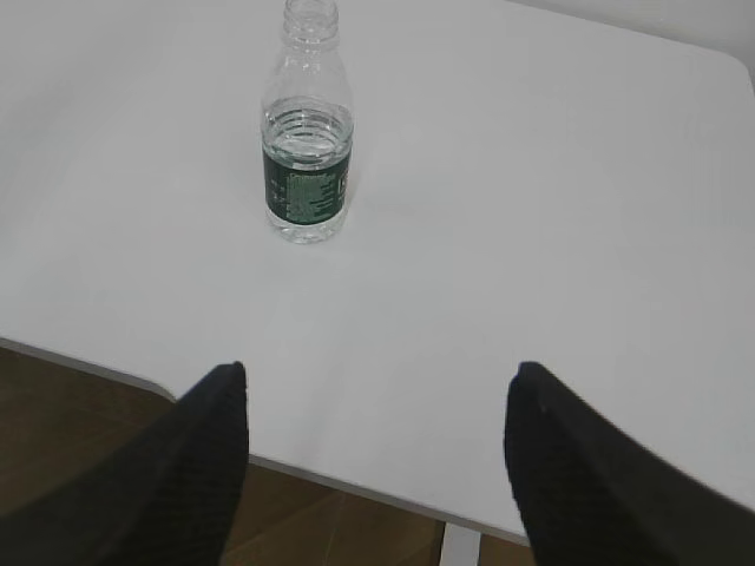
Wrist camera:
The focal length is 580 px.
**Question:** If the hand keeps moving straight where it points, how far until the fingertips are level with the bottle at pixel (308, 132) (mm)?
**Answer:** 260 mm

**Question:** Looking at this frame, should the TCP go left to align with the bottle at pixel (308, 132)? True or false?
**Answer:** true

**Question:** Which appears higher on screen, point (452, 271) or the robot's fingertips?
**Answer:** point (452, 271)

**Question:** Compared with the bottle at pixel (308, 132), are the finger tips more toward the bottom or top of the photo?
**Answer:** bottom

